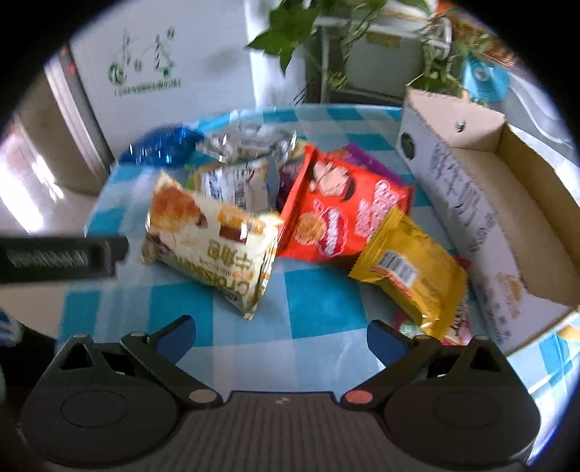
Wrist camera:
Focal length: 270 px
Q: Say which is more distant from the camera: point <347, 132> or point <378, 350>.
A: It would be point <347, 132>.
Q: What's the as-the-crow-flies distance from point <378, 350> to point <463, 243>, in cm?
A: The distance is about 15 centimetres.
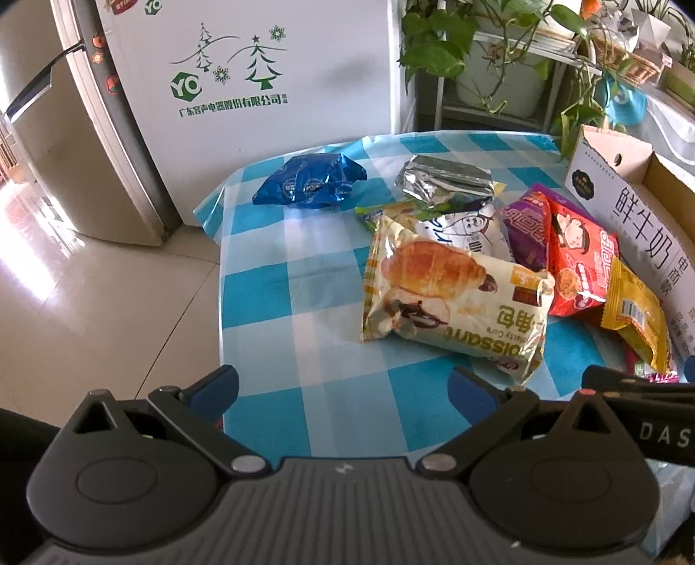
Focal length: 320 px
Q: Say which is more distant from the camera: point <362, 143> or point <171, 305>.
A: It would be point <171, 305>.
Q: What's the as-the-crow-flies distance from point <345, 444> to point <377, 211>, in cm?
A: The distance is about 19 centimetres.
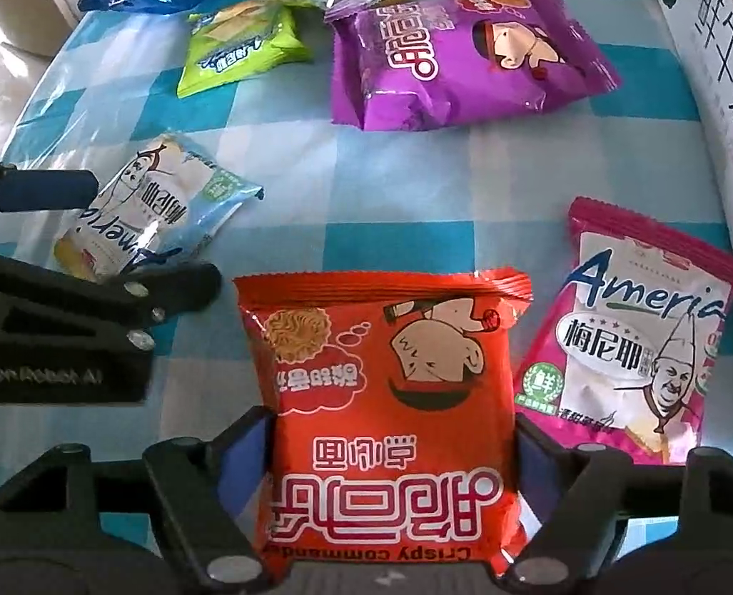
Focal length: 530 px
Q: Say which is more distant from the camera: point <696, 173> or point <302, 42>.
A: It would be point <302, 42>.
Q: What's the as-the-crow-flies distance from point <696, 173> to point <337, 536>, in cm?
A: The distance is about 19 centimetres.
